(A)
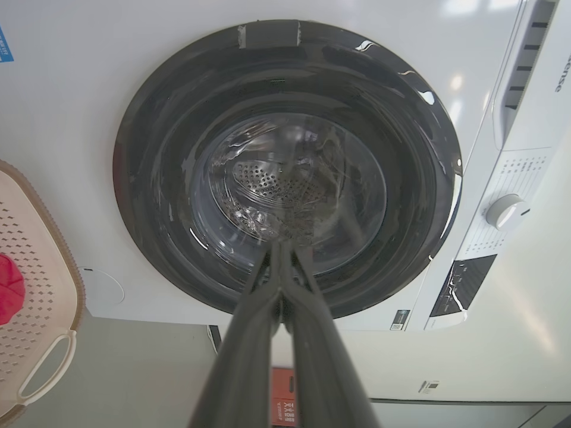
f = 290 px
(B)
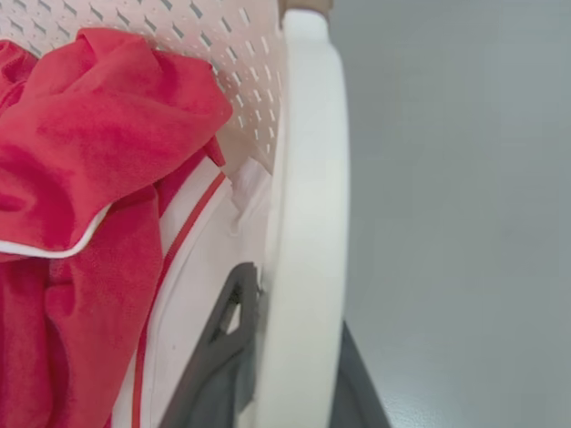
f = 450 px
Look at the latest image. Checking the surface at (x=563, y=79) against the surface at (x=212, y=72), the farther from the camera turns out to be the surface at (x=563, y=79).
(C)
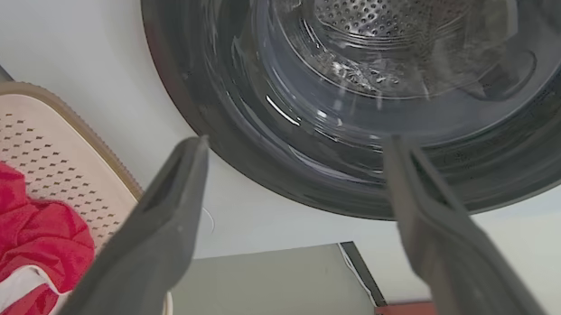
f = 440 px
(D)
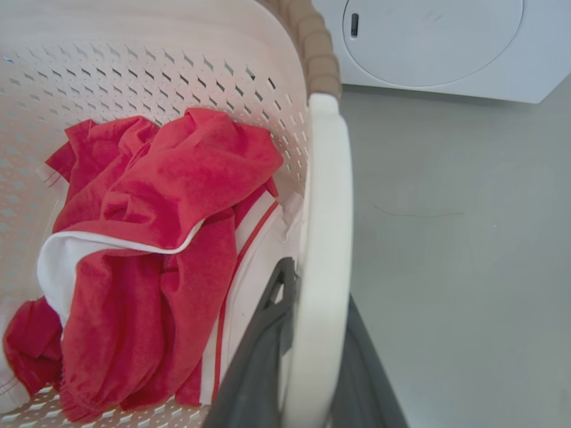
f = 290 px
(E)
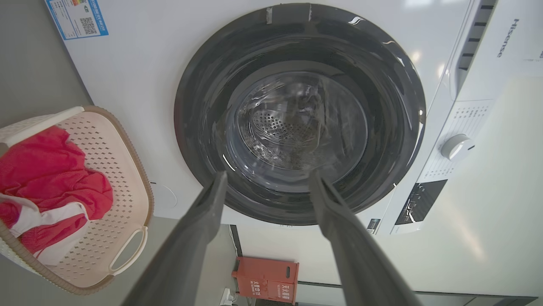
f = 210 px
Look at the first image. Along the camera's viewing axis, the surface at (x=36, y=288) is 448 mm out.
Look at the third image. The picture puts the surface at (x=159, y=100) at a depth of 548 mm.
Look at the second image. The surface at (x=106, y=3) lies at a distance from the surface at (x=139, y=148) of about 59 mm.
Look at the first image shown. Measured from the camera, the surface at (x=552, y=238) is 609 mm away.
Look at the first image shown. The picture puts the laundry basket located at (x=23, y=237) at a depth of 410 mm.
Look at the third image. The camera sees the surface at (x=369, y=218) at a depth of 607 mm.
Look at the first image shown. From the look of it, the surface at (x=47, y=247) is 419 mm from the camera.
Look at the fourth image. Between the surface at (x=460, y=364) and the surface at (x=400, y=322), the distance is 47 mm.
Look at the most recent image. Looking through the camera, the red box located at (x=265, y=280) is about 2183 mm away.
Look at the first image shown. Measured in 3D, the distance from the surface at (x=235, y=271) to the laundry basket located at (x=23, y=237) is 336 mm.
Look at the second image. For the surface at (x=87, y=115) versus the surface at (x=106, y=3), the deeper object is the surface at (x=106, y=3).
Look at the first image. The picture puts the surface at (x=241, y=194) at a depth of 519 mm.
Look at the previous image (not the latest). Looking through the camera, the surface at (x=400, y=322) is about 203 mm away.
